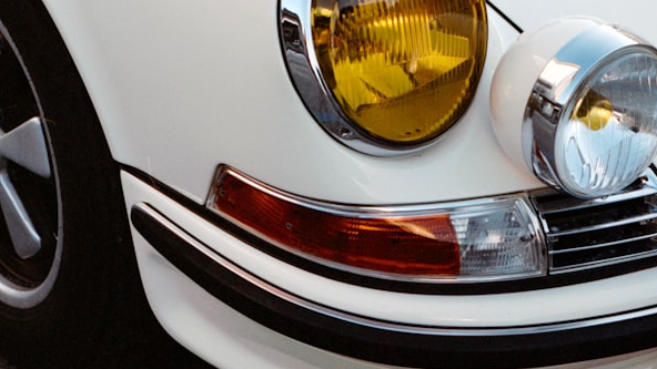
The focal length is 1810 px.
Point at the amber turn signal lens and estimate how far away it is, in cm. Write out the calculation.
Position in the image: (390, 233)
Edge pixels: (206, 203), (543, 253)
Apparent size = √((543 - 206)² + (253 - 203)²) = 341 px
Physical size ≈ 29.0 cm
Depth = focal length × physical size / apparent size = 1810 × 29.0 / 341 = 153.9 cm
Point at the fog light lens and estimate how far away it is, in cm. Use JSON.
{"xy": [583, 104], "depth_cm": 152.6}
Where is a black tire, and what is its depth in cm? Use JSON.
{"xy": [2, 152], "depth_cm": 184.2}
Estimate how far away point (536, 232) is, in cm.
154.7
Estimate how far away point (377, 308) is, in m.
1.54
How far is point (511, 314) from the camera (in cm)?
154.1
